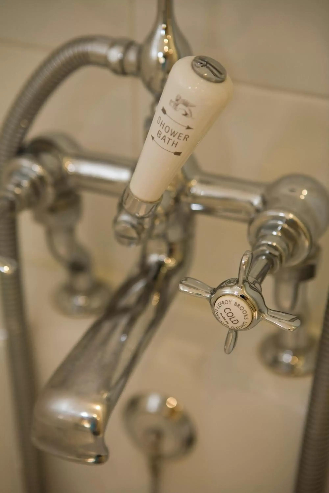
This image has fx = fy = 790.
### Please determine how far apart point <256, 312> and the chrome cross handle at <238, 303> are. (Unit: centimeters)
I get 1.2 cm.

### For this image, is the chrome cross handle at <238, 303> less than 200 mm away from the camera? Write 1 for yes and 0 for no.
0

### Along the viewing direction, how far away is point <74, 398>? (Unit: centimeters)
The depth is 48.6 cm.

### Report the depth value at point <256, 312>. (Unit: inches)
Roughly 17.5 in.

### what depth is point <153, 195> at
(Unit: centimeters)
Estimated at 45.8 cm.

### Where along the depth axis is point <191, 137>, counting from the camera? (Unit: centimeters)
41.5 cm, roughly.

